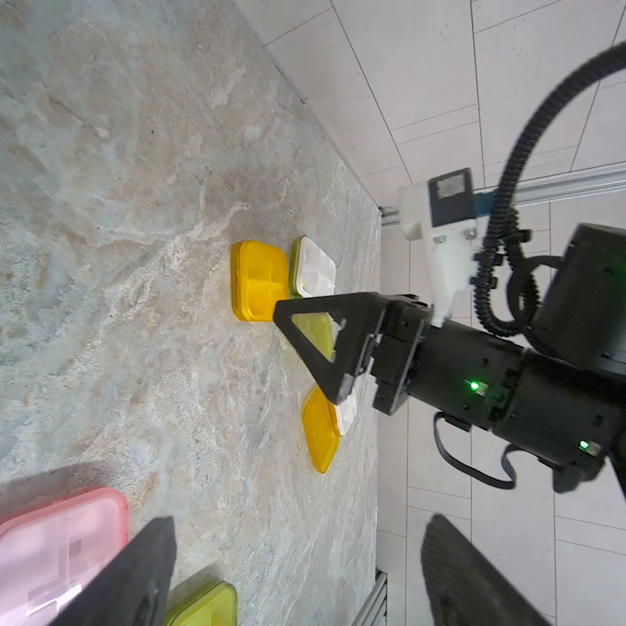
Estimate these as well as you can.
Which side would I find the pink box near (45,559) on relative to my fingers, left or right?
left
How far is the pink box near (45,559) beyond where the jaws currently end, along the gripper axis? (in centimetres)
4.8
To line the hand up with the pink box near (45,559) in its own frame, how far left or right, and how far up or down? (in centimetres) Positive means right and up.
-13.0, -9.2
